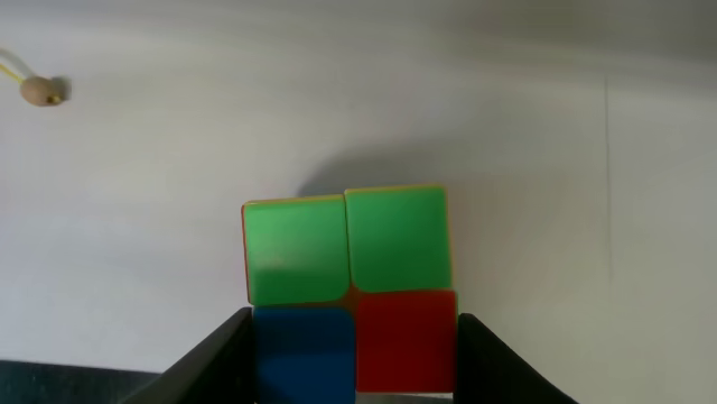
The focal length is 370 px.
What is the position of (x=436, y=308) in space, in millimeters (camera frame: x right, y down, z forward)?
(19, 25, 89)

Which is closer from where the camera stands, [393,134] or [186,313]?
[186,313]

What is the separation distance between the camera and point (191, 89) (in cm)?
17.1

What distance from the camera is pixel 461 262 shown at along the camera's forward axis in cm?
16.6

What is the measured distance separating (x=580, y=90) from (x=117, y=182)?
0.23 m

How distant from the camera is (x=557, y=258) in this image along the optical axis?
0.17 meters

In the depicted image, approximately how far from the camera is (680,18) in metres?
0.19

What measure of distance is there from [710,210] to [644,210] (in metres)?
0.03

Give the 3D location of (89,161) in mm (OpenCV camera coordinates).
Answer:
(-119, -20, 162)

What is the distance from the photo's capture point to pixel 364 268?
3.53 inches

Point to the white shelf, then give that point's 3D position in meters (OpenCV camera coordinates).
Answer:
(538, 147), at (0.089, -0.028, 0.178)

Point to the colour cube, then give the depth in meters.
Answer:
[348,264], 0.090 meters

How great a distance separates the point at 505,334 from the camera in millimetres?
162

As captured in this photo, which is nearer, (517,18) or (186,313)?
(186,313)

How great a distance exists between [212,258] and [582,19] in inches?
8.62

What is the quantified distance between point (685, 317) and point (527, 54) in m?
0.14

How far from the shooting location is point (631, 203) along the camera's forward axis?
0.18 m

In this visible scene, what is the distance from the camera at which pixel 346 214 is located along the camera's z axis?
0.09 metres
